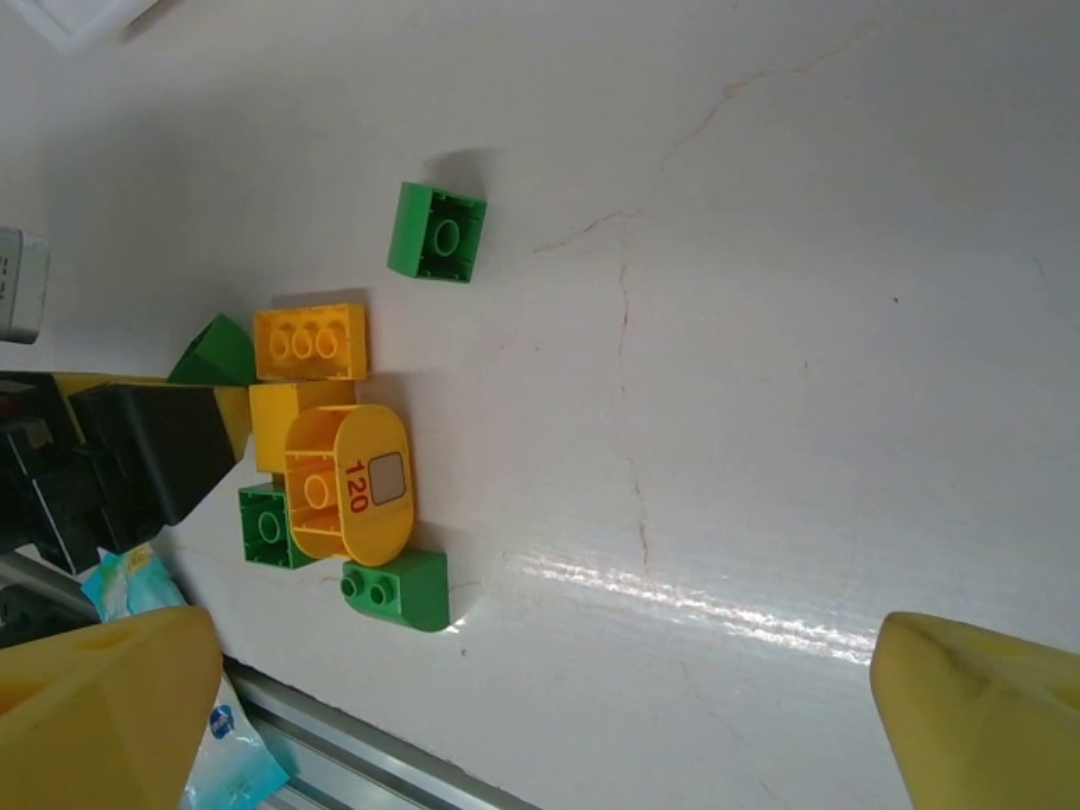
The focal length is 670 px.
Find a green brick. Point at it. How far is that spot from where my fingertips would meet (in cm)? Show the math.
Where the fingertips would meet: pixel (546, 642), depth ≈ 9.4 cm
Green brick: pixel (441, 223), depth ≈ 23.5 cm
Forward = object depth - fingertip depth = 23.5 - 9.4 = 14.1 cm
Right of the fingertips ≈ -3.5 cm
Down from the fingertips ≈ -9.8 cm
Straight-line distance = √(forward² + right² + down²) = √(14.1² + (-3.5)² + (-9.8)²) = 17.5 cm
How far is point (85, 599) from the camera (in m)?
0.46
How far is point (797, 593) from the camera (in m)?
0.20
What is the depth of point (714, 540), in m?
0.21
